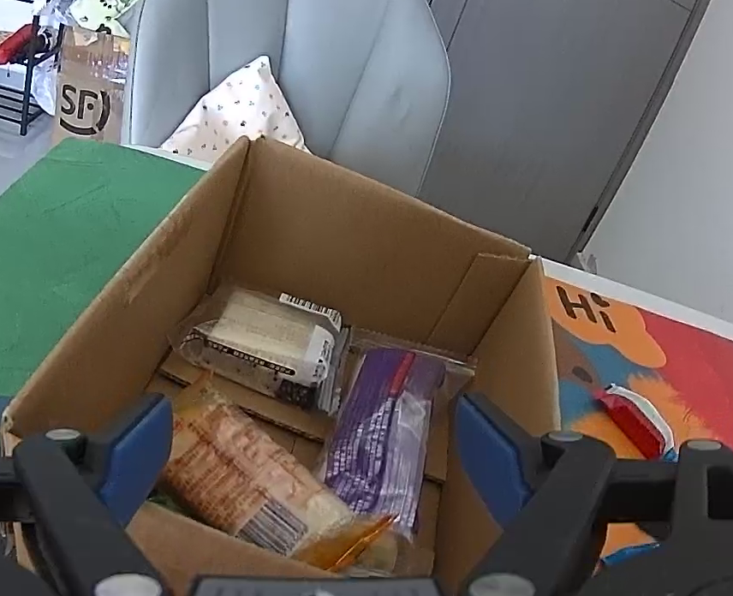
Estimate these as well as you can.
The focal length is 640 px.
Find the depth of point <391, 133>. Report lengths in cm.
It's 87.8 centimeters away.
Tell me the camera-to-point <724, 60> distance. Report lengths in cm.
Roughly 148.6 centimeters.
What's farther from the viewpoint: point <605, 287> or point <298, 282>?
It's point <605, 287>.
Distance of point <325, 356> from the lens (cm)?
About 28.6 centimeters from the camera.
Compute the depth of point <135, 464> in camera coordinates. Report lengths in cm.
Point <135, 464> sits about 10.8 centimeters away.
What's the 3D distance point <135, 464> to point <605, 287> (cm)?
roughly 49.7 centimeters
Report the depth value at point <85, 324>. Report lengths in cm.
Looks like 16.3 centimeters.
